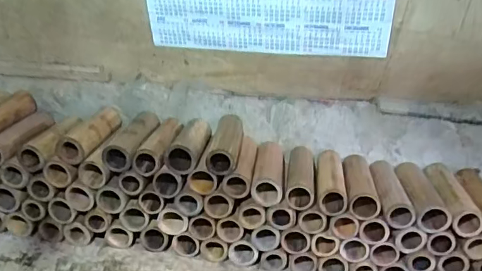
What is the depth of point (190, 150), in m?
0.864
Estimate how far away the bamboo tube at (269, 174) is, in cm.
89.7
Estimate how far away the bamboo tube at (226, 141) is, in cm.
88.2
